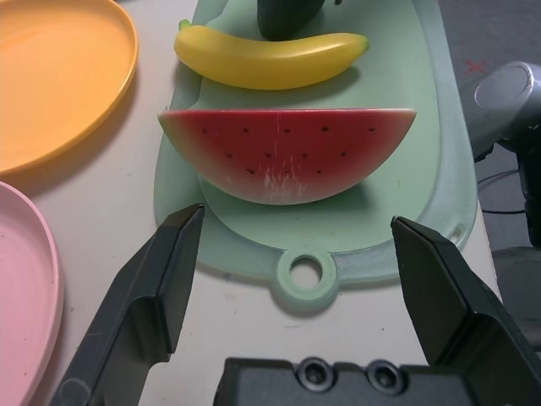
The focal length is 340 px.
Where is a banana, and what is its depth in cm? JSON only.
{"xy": [262, 65], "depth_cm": 24.0}
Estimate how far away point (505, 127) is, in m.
0.36
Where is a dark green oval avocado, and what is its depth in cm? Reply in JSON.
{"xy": [281, 17], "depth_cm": 26.8}
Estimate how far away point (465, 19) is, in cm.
137.9
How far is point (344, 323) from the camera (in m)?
0.17
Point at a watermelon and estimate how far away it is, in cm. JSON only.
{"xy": [269, 156], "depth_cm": 17.0}
